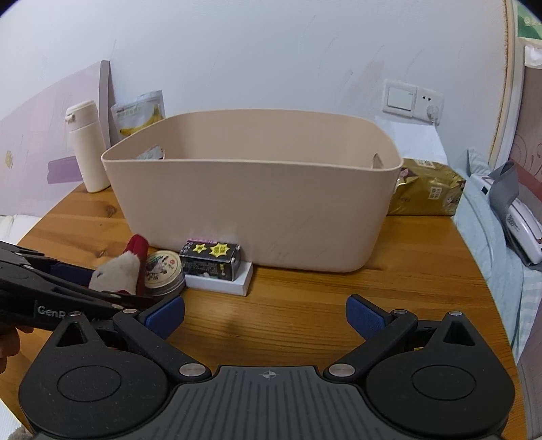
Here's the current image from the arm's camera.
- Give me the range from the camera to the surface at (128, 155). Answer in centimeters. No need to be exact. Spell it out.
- twenty-five centimetres
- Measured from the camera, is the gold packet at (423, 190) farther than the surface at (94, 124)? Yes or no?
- no
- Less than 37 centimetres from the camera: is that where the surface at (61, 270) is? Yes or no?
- yes
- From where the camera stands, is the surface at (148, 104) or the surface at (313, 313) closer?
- the surface at (313, 313)
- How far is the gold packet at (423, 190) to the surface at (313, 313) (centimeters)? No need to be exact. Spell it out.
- twenty-two centimetres
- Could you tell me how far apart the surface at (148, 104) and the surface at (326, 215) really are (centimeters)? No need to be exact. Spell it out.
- forty-six centimetres
